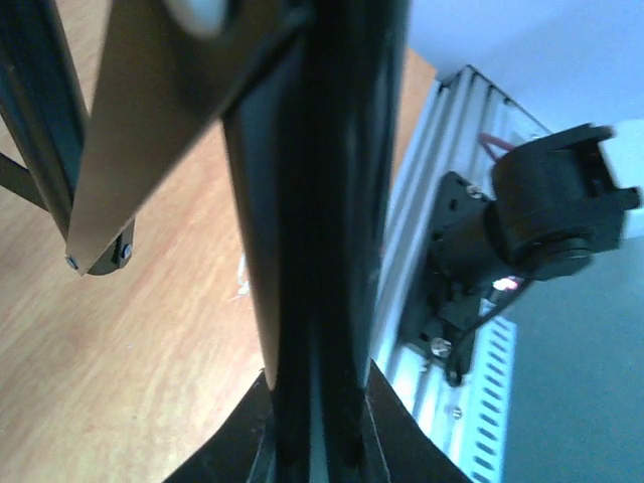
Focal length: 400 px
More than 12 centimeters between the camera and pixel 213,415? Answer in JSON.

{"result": true}

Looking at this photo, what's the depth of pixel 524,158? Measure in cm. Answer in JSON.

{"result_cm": 25.8}

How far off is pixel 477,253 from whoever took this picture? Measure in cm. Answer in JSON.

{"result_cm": 31.2}

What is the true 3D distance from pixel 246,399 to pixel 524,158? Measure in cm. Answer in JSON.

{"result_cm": 25.4}

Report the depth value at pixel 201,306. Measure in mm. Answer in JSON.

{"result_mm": 252}

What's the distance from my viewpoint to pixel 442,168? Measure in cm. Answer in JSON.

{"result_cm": 42.0}

